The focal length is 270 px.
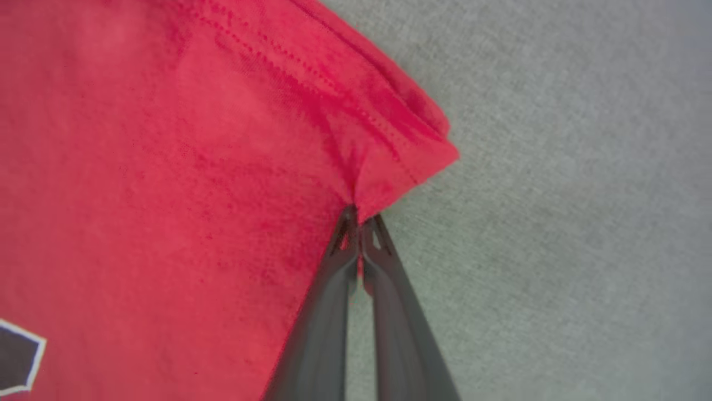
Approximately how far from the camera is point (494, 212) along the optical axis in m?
0.113

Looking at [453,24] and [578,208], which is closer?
[453,24]

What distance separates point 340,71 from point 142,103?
0.070 meters

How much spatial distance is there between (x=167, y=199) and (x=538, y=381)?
20.3 centimetres

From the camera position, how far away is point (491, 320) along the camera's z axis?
127 millimetres

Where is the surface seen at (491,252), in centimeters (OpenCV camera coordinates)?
(6.0, 2.3, 11.8)

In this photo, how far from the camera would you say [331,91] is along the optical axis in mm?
93

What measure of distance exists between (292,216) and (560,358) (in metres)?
0.160

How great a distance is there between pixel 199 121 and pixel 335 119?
48 millimetres

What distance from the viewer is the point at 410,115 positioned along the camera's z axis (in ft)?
0.310

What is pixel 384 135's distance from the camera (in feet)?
0.315

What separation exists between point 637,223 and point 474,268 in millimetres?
89

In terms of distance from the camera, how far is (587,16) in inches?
4.06

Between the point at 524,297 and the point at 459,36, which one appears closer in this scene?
the point at 459,36

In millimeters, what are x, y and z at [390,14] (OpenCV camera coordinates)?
(12, -63, 92)

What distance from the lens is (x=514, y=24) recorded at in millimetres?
99

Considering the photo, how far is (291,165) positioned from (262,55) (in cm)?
3.8

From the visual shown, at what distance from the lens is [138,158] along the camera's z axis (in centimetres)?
9.7

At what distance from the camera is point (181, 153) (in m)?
0.098

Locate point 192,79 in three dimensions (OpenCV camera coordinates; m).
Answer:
(-0.055, -0.040, 0.092)

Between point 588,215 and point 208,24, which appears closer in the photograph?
point 208,24
